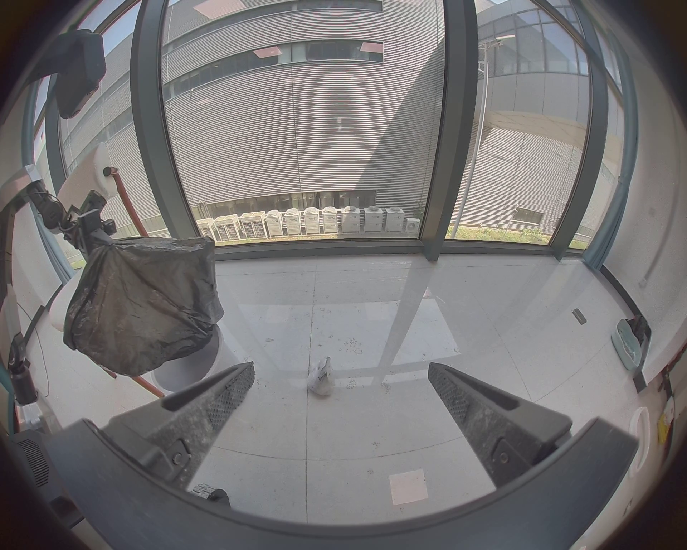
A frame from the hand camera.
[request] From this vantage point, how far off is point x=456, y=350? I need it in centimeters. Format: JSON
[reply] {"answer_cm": 60.1}
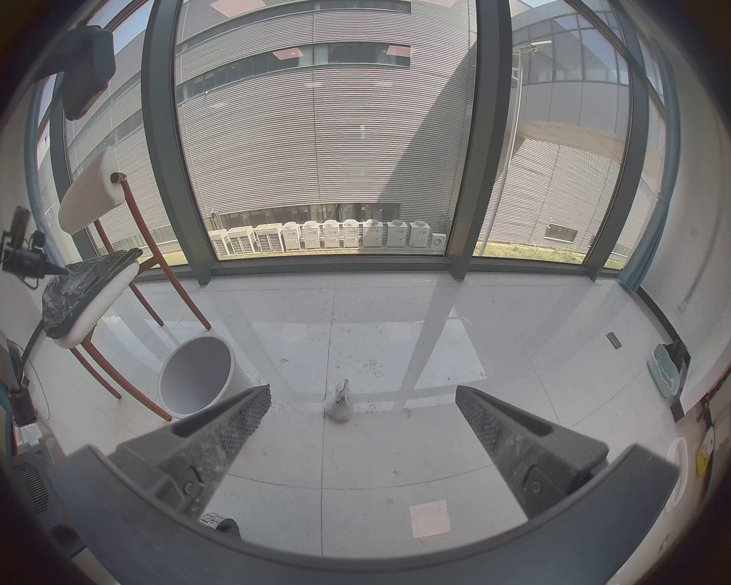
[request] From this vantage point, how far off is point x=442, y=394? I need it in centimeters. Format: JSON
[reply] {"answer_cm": 56.4}
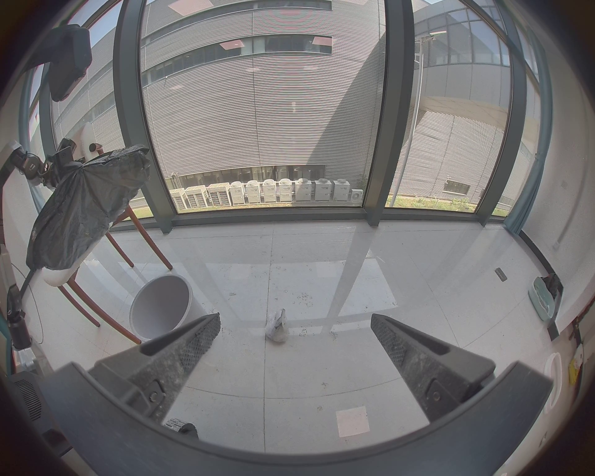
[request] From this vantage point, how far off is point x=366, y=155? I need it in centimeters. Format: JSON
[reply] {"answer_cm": 89.1}
